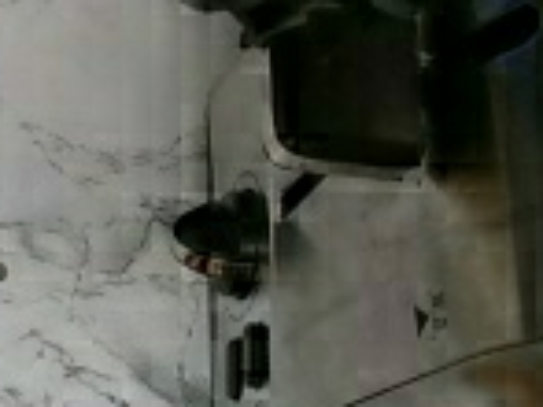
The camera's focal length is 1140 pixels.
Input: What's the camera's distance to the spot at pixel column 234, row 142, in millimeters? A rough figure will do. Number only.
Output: 315
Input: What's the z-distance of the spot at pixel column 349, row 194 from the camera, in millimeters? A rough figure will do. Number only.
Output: 234
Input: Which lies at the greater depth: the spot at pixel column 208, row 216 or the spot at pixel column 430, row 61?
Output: spot at pixel column 208, row 216
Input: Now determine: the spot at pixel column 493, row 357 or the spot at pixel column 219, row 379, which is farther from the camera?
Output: spot at pixel column 219, row 379
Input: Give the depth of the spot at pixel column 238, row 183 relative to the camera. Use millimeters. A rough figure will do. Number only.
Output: 302
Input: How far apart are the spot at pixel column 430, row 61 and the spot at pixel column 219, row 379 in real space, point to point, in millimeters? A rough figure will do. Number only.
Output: 122
